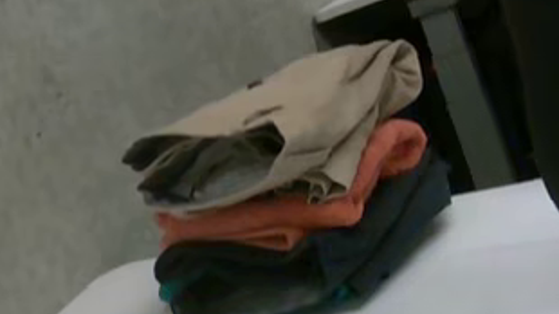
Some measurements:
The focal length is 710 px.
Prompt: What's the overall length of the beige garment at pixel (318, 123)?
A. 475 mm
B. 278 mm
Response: B

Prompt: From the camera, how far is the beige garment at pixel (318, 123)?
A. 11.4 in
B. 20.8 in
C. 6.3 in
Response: B

